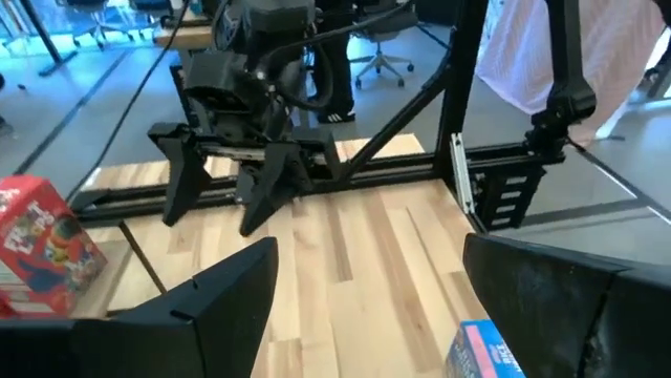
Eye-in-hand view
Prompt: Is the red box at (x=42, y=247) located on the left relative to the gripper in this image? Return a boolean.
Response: true

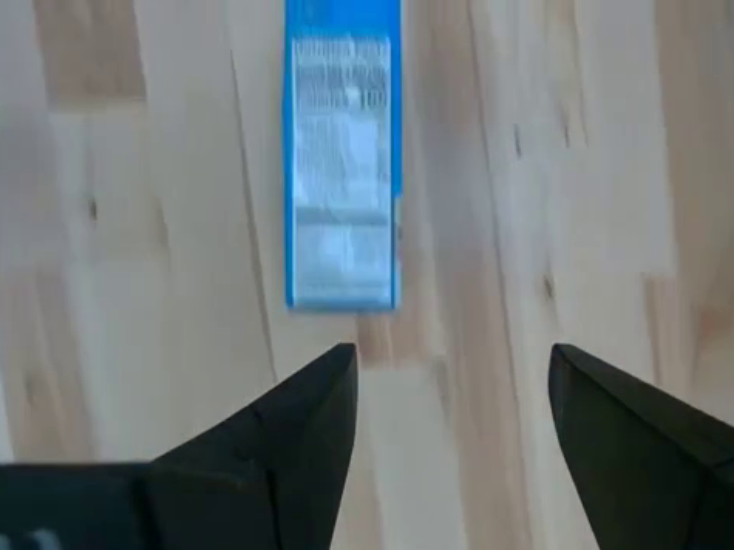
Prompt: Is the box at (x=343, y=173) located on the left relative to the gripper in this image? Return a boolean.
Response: true

